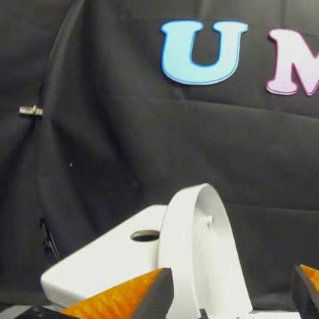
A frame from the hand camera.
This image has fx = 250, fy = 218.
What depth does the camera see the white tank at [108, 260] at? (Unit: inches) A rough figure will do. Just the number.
10
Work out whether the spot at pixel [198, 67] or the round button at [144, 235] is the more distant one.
spot at pixel [198, 67]
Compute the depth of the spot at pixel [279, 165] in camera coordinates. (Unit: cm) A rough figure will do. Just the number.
77
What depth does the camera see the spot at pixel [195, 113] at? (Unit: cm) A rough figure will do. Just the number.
83
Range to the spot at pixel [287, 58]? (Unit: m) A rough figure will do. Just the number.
0.75
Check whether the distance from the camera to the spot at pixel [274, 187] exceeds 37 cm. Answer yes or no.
yes
